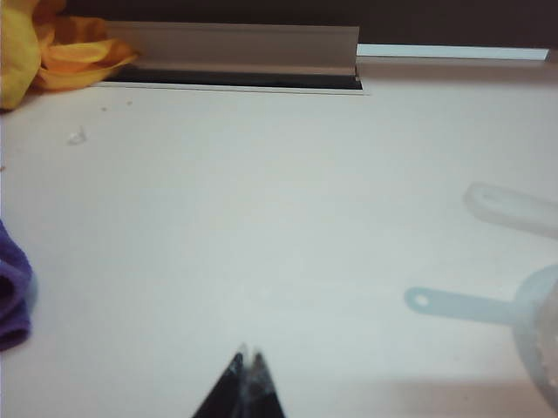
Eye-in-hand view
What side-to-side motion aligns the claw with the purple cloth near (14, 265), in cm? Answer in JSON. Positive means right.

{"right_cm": -16.5}

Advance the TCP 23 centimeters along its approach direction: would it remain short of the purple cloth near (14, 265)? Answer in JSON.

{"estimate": false}

